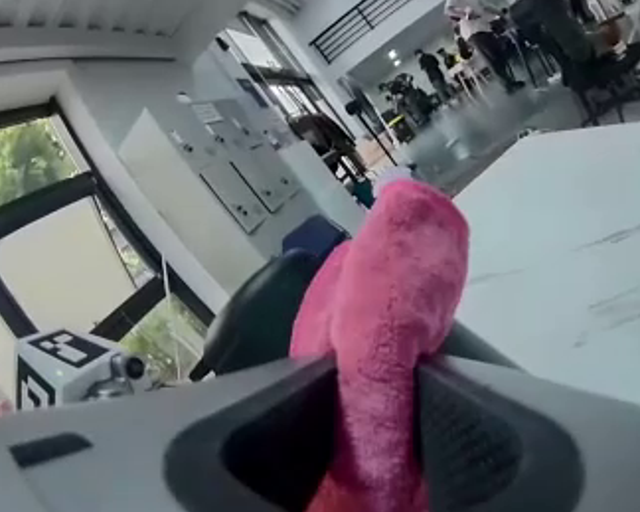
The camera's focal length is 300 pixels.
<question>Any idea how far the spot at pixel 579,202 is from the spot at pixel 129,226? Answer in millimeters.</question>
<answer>2249</answer>
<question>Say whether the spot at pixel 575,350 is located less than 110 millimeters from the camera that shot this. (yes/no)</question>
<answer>no</answer>
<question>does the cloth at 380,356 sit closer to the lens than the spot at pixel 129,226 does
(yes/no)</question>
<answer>yes</answer>
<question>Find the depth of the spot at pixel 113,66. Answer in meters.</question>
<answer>1.837</answer>
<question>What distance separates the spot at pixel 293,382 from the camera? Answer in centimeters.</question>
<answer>8.6</answer>
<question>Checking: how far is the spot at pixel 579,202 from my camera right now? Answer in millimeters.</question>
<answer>320</answer>
